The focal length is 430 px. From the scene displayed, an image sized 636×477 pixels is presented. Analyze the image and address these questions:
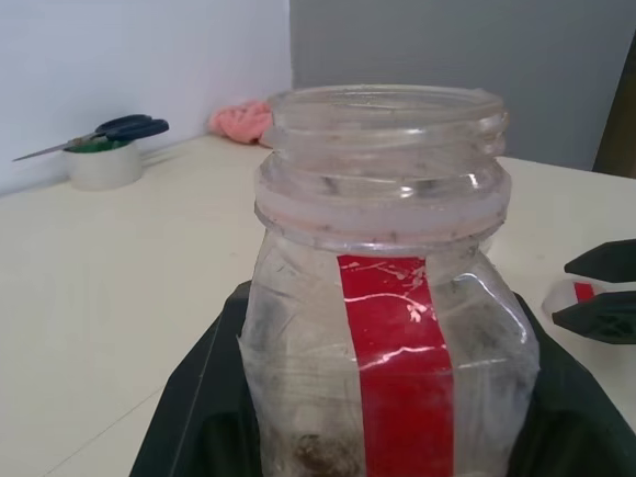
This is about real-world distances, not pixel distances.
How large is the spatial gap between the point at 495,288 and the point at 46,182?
0.603m

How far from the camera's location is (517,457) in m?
0.062

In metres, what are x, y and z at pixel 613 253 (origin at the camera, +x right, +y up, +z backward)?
(0.183, -0.009, -0.262)

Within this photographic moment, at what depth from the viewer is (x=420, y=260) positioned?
0.064m

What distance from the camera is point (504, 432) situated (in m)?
0.060

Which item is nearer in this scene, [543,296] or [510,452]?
[510,452]

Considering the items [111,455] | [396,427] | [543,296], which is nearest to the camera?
[396,427]

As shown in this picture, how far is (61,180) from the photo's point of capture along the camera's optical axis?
554 millimetres

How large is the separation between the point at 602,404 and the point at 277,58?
83.0 cm

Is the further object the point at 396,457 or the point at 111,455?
the point at 111,455

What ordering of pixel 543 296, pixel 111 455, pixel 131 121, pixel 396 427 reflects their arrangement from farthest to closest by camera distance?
pixel 131 121, pixel 543 296, pixel 111 455, pixel 396 427

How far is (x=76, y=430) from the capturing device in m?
0.223

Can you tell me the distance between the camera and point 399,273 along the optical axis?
0.064 meters

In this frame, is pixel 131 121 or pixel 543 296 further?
pixel 131 121

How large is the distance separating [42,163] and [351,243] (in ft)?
1.936

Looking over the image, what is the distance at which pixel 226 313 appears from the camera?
75 millimetres

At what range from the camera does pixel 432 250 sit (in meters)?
0.063

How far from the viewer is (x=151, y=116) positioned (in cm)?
63.5

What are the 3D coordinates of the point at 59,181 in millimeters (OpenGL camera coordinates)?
(-326, 72, -551)

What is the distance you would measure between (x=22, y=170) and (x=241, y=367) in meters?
0.577

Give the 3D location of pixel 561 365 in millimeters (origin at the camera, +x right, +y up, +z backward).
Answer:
(38, -20, -66)

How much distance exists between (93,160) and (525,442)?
0.548 meters

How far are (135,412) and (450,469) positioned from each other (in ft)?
0.711
